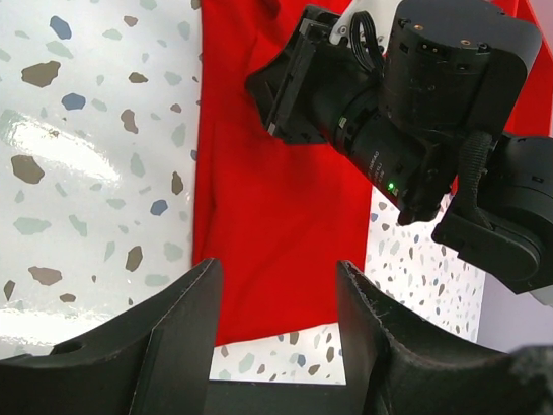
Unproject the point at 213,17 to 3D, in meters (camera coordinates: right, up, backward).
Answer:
(-0.057, 0.172, -0.359)

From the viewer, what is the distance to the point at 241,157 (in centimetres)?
37.7

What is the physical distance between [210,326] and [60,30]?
0.854 feet

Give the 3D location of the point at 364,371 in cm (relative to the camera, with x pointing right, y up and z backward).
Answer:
(2.0, -3.8, -9.1)

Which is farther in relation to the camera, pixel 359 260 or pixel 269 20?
pixel 359 260

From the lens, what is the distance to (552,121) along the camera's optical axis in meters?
0.85

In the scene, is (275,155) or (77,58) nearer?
(77,58)

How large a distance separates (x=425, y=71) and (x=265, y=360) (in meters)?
0.33

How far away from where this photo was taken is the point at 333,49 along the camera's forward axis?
0.27 meters

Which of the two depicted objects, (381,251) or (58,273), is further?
(381,251)

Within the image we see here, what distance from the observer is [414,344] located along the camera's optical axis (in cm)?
7.4

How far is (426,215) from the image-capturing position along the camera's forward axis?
249 millimetres

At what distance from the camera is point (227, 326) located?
36.4 cm

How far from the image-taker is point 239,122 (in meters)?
0.38

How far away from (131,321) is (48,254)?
8.90 inches

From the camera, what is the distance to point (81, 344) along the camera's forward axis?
3.10 inches

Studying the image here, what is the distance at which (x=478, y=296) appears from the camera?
772 mm

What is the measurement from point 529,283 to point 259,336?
248 millimetres

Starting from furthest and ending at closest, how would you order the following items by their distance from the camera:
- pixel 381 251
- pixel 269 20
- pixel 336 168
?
1. pixel 381 251
2. pixel 336 168
3. pixel 269 20

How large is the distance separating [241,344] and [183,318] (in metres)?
0.31

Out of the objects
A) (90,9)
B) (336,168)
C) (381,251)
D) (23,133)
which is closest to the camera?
(23,133)

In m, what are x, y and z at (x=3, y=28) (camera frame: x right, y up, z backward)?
(-0.177, 0.116, -0.264)

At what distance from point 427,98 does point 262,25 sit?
0.25m
